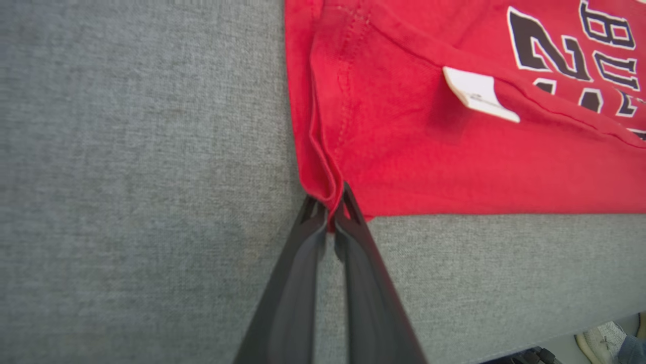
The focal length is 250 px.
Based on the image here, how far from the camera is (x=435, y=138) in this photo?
122 millimetres

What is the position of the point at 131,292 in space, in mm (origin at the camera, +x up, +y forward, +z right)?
(-41, 81, -65)

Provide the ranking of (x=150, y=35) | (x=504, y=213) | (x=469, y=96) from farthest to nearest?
1. (x=504, y=213)
2. (x=469, y=96)
3. (x=150, y=35)

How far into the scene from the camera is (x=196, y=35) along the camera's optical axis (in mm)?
92

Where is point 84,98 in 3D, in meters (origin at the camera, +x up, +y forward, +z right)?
(0.025, 0.080, -0.080)

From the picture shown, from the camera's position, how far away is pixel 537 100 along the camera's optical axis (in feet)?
0.447

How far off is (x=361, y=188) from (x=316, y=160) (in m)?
0.025

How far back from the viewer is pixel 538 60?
0.150 meters

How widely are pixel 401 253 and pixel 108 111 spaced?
0.127 metres

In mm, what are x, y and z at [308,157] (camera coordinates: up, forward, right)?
(6, 99, -5)

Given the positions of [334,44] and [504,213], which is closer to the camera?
[334,44]

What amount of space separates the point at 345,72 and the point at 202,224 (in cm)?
8.6

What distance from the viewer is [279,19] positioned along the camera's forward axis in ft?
0.334

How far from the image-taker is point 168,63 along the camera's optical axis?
0.088 meters

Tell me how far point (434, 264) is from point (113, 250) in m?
0.131

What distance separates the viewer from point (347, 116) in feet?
0.354

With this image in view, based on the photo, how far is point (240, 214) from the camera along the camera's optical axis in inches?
3.64

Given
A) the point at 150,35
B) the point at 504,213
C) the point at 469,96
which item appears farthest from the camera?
the point at 504,213

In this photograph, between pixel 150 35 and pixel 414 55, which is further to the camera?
pixel 414 55

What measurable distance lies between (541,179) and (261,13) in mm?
176

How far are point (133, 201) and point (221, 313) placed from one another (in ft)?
0.166

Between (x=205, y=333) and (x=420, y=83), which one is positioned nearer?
(x=205, y=333)

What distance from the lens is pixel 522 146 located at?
139 millimetres
